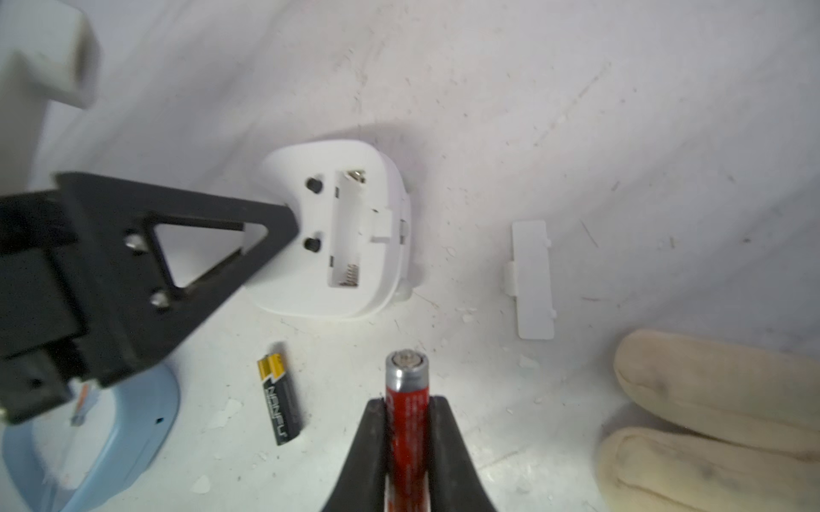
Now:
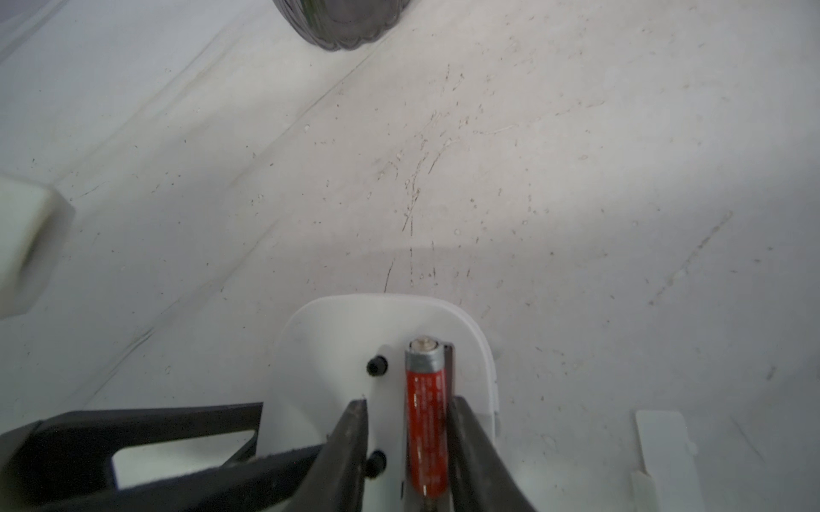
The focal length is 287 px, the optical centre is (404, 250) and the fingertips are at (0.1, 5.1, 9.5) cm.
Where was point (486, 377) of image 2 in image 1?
[393, 193]
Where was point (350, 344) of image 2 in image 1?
[297, 177]
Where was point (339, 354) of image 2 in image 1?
[291, 184]
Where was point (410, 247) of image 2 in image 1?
[359, 124]
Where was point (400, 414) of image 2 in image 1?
[330, 216]
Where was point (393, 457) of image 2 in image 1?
[325, 241]
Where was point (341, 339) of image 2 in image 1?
[294, 170]
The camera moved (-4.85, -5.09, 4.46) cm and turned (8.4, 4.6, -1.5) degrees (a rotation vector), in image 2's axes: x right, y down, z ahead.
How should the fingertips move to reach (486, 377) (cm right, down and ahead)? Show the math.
Same point in image 1: (393, 193)
Lens distortion: small, but non-square pixels can throw off triangulation
Depth: about 10.0 cm
Right of the camera: about 2.9 cm
Down from the camera: about 4.1 cm
From the fingertips = (right, down, depth) - fingertips = (2.9, 4.1, 10.0) - (0.1, 5.1, 9.5) = (2.8, -1.0, 0.5) cm
Between the fingers? maybe
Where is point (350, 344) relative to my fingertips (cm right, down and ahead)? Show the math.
Same point in image 1: (297, 177)
Lens distortion: small, but non-square pixels can throw off triangulation
Depth: about 11.2 cm
Right of the camera: about -2.1 cm
Down from the camera: about 3.4 cm
From the fingertips = (right, down, depth) - fingertips = (-2.1, 3.4, 11.2) - (0.1, 5.1, 9.5) = (-2.2, -1.7, 1.7) cm
Between the fingers? no
